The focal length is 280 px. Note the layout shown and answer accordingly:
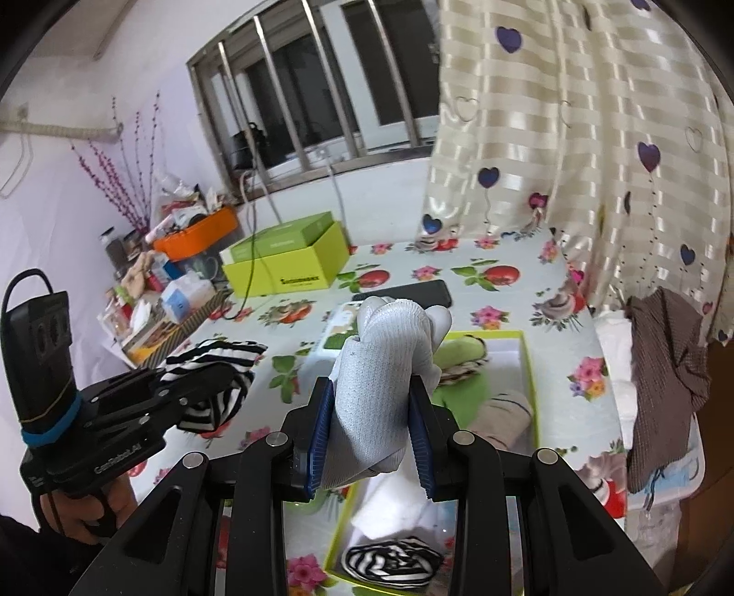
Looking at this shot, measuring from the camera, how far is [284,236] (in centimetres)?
52.3

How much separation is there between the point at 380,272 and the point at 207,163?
25.66 inches

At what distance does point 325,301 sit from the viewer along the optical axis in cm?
53.2

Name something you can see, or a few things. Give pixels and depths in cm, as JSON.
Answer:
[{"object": "white glove", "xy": [381, 381], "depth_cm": 9.9}, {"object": "green-rimmed box", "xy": [528, 362], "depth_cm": 26.1}]

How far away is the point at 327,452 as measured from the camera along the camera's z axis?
0.10m

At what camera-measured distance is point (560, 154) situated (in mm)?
354

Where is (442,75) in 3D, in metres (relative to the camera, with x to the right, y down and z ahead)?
(0.138, -0.429, 0.365)

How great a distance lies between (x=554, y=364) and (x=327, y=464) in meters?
0.29

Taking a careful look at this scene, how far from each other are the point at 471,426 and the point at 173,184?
92.9 centimetres

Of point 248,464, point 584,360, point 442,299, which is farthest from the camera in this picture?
point 442,299

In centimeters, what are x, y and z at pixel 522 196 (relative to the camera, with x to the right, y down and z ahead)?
(30.0, -22.2, 45.1)

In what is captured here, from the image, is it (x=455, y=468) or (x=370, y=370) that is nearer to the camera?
(x=455, y=468)

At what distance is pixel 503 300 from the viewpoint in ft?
1.31

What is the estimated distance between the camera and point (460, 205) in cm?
51.2

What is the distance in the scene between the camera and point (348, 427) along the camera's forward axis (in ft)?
0.33

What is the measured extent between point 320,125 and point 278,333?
545 millimetres

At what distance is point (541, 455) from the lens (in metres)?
0.06

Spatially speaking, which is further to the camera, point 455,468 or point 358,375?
point 358,375
